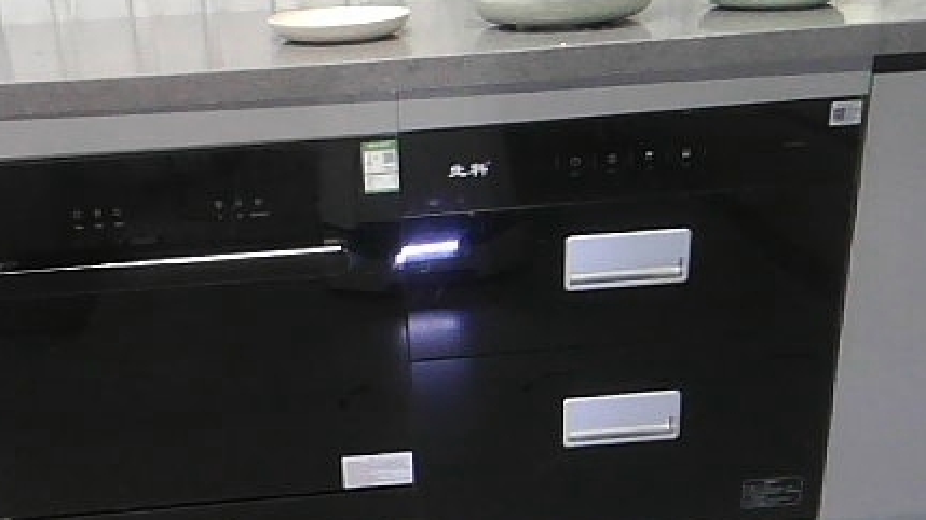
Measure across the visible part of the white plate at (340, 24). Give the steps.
Real size: about 17.5 cm
Opposite edges: (270, 24), (402, 24)
Size in the image = 402 - 270 = 132 px
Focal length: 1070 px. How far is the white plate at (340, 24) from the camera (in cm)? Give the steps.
Distance from the camera = focal length * real size / size in the image = 1070 * 17.5 / 132 = 141.9 cm
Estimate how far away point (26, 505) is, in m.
1.48
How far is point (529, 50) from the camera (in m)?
1.28
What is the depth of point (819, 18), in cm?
135.2
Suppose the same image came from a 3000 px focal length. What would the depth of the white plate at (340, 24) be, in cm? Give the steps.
Distance from the camera = focal length * real size / size in the image = 3000 * 17.5 / 132 = 397.7 cm
